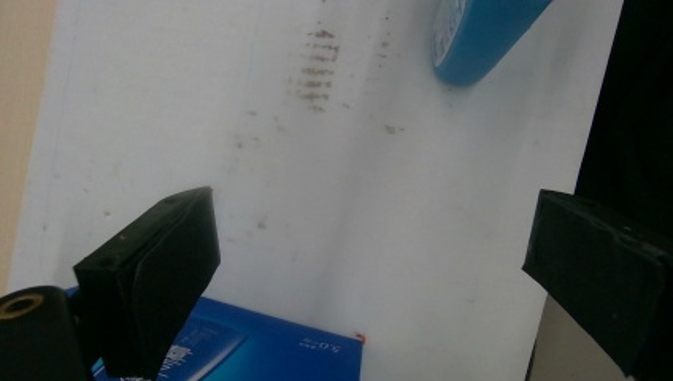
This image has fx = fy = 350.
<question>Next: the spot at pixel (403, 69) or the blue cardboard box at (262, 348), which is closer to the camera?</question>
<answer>The blue cardboard box at (262, 348)</answer>
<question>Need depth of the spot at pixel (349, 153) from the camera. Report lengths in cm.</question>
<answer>~30.5 cm</answer>
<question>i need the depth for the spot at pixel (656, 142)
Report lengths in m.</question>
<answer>~0.371 m</answer>
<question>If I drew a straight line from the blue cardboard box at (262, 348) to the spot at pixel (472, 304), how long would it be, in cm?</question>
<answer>~17.8 cm</answer>
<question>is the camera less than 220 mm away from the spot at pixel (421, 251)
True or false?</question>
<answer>False</answer>
